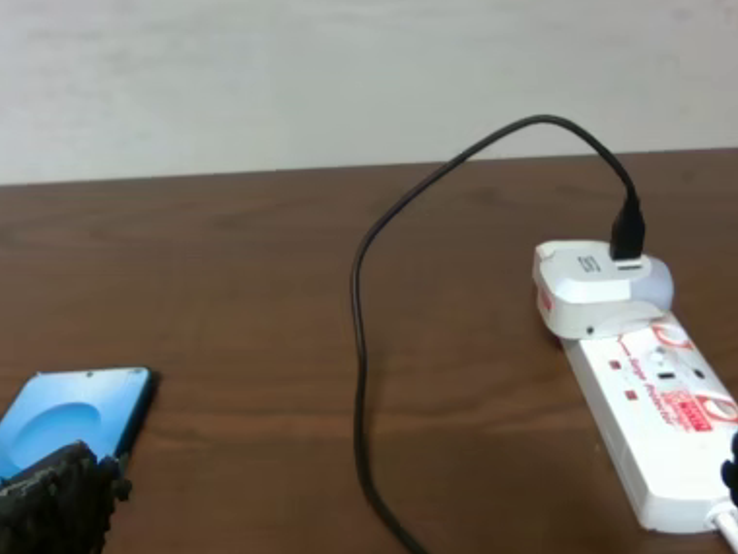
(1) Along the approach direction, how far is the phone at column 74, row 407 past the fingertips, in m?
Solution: 0.192 m
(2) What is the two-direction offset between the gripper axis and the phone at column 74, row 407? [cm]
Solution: 16.9 cm left, 13.9 cm down
